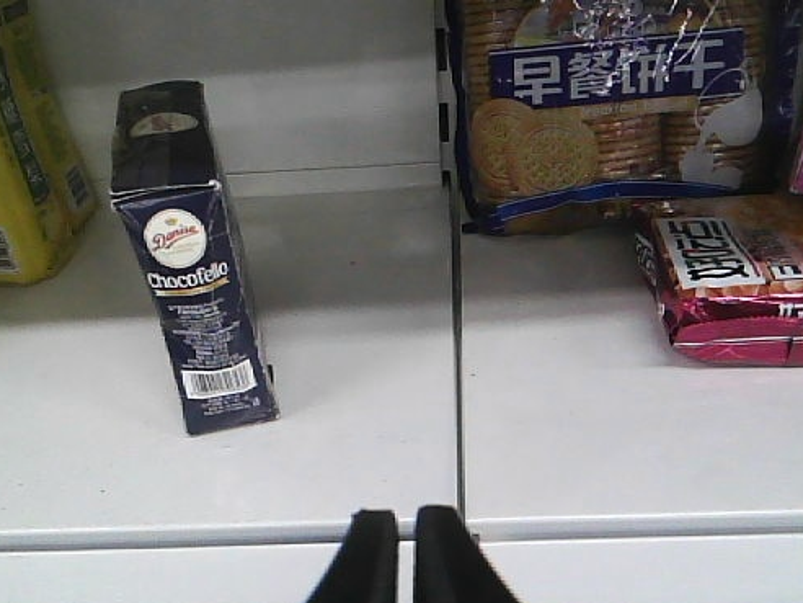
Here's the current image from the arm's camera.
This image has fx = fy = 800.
Relative to the camera, where is the cracker pack? Axes are x right, y down, z forward; units are centimetres.
(11.3, -14.7, 45.9)
